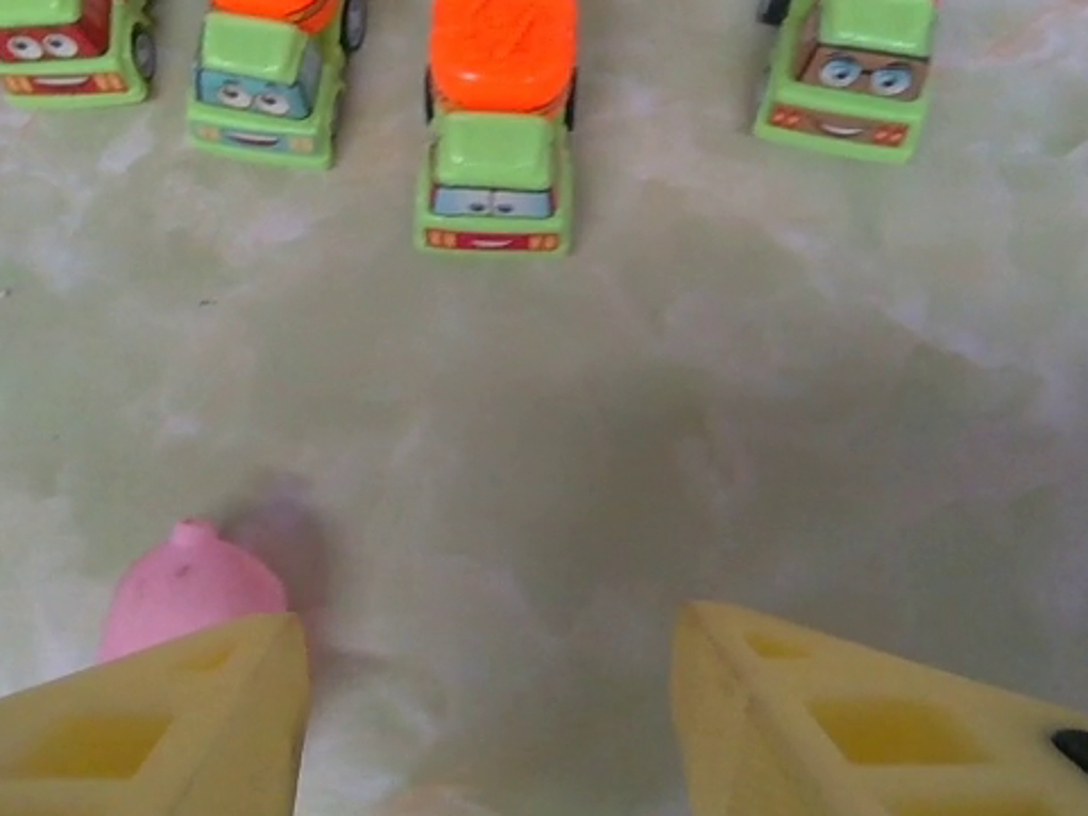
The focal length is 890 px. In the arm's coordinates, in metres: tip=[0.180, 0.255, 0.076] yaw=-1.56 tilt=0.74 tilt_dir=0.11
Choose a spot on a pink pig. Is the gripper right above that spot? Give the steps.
Pink pig: at (198, 581)
Spot straight below the gripper: (523, 622)
Gap right in the picture ~ -0.050 m
Gap up in the picture ~ 0.008 m
Picture right, in the arm's axes = (cos(yaw), sin(yaw)) = (cos(-1.56), sin(-1.56)) = (0.011, -1.000)
Picture up, in the arm's axes = (-sin(yaw), cos(yaw)) = (1.000, 0.011)
Move = gap right * picture right + gap up * picture up = -0.050 * (0.011, -1.000) + 0.008 * (1.000, 0.011) = (0.007, 0.050) m
New position = tip + move = (0.180, 0.255) + (0.007, 0.050) = (0.187, 0.305) m
Distance to move = sqrt(0.007**2 + 0.050**2) = 0.050 m
Lined up (within 0.02 m)? 0.050 >= 0.02, so no
